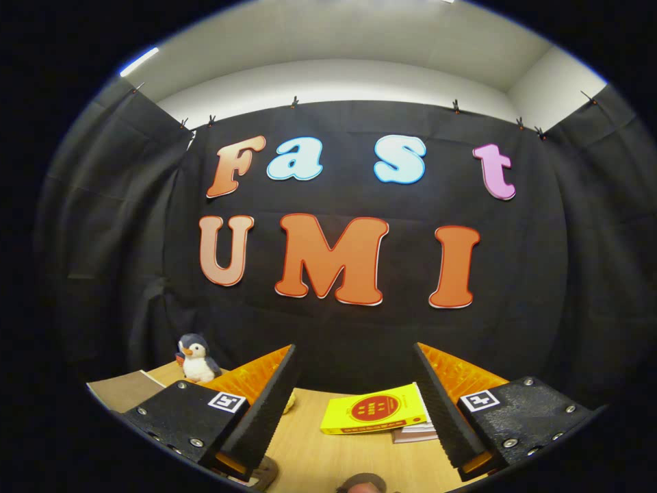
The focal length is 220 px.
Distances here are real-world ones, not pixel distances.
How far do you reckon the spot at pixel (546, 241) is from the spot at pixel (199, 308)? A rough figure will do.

approximately 156 cm

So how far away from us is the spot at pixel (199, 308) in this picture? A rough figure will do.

approximately 91 cm

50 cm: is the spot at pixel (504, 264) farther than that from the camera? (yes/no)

yes

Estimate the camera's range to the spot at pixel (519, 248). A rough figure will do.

approximately 60 cm

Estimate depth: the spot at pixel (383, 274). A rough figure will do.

approximately 70 cm

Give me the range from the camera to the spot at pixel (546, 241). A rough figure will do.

approximately 57 cm

